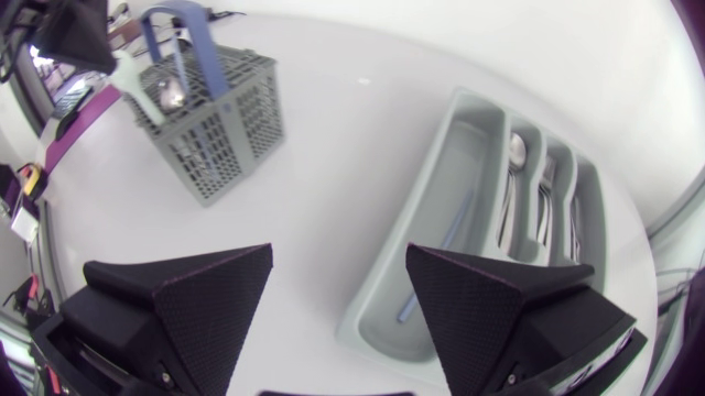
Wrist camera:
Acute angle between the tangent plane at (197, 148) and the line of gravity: 2 deg
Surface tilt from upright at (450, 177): 89 deg
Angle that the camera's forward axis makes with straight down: 33 deg
